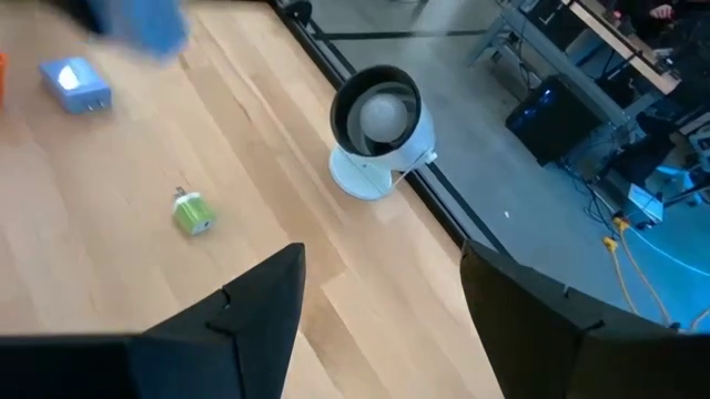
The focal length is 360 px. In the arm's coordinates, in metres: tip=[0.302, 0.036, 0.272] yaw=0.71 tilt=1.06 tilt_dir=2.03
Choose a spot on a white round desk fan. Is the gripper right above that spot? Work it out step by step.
White round desk fan: pixel (381, 116)
Spot straight below the gripper: (232, 396)
Gap right in the picture ≈ 0.094 m
Gap up in the picture ≈ 0.281 m
Picture right, in the arm's axes = (cos(yaw), sin(yaw)) = (cos(0.71), sin(0.71)) = (0.758, 0.652)
Picture up, in the arm's axes = (-sin(yaw), cos(yaw)) = (-0.652, 0.758)
Move = gap right × picture right + gap up × picture up = 0.094 × (0.758, 0.652) + 0.281 × (-0.652, 0.758) = (-0.112, 0.274) m
New position = tip + move = (0.302, 0.036) + (-0.112, 0.274) = (0.190, 0.310) m
Distance to move = √((-0.112)² + 0.274²) = 0.296 m
Lined up (within 0.02 m)? 0.296 ≥ 0.02, so no
